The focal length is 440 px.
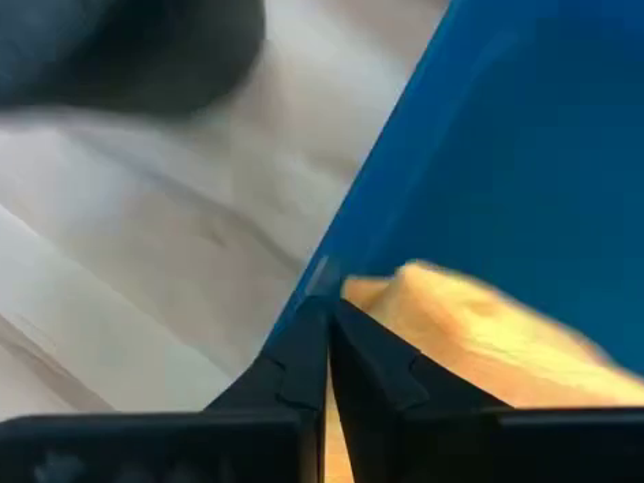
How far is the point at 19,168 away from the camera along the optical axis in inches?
7.79

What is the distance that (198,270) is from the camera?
0.597ft

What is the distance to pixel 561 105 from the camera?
15.6cm

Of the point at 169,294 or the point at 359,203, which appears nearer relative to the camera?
the point at 359,203

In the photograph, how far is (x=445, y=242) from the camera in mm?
163

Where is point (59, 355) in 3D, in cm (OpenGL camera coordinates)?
(-12.0, -5.2, -19.4)

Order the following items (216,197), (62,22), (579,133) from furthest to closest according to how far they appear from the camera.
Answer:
1. (216,197)
2. (579,133)
3. (62,22)

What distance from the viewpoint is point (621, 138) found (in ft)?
0.502

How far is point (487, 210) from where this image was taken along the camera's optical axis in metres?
0.160

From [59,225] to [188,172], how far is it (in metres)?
0.068

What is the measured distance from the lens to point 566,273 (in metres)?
0.156

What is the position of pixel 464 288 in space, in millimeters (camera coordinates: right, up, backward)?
(39, -13, -124)

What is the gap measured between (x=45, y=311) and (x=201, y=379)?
8.2 centimetres

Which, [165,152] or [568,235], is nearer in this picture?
[568,235]

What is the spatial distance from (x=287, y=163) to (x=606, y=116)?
112 mm

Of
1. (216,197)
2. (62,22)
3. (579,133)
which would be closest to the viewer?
(62,22)

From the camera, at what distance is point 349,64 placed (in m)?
0.171

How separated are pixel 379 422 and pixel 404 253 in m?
0.103

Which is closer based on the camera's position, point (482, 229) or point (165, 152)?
point (482, 229)

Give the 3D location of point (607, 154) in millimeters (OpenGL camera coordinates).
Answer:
(95, 29, -154)

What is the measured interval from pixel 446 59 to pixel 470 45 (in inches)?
0.40

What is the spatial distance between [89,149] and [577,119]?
0.194m

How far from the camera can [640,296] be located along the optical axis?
0.152m
